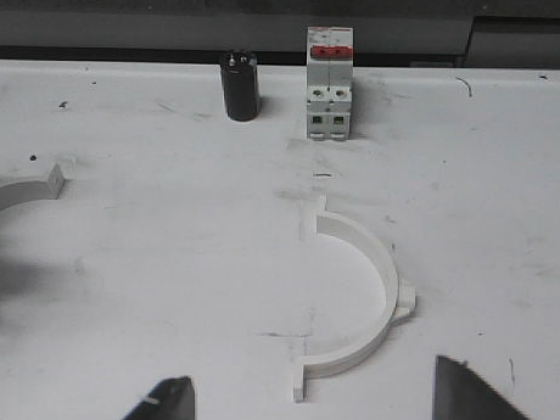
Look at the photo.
Poking the black cylinder at (239,66) so it drifts away from the breaker: right or left side, as the camera sees it?
Answer: right
If this image were projected onto a thin screen and watched from behind the screen, would the breaker appear to the right or left of the black cylinder at (239,66)?
Answer: left
